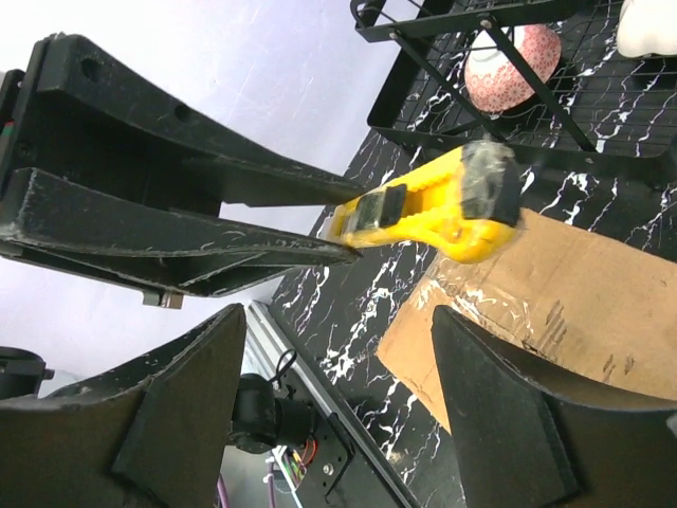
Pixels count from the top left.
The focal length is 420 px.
[request] Does dragging the yellow utility knife @ <455, 205> leftward take it away from the middle of the image?
Options: yes | no
[reply] no
[request] Would a gripper entering from the right border of the photo reach the red patterned bowl @ <497, 87> sooner than one entering from the left border?
Options: yes | no
[reply] yes
